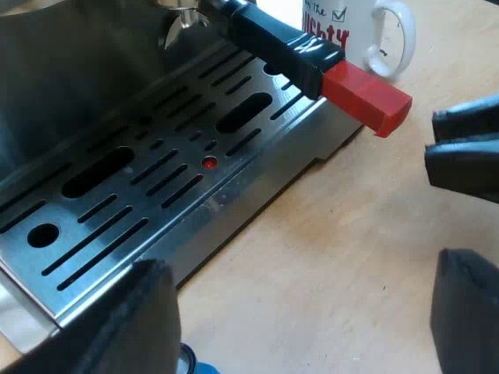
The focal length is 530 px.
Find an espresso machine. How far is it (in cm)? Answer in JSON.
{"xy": [161, 113], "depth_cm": 41.3}
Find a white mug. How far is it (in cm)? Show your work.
Location: (346, 8)
Opposite edges: (303, 14), (412, 14)
Span in pixels = 412 - 303 = 109 px
Physical span ≈ 10.3 cm
Distance = focal length · physical span / span in pixels = 530 · 10.3 / 109 = 50.1 cm
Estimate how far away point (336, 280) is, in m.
0.383
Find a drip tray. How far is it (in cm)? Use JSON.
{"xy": [167, 180], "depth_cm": 37.4}
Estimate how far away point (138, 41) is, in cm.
40.0
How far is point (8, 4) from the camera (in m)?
0.196
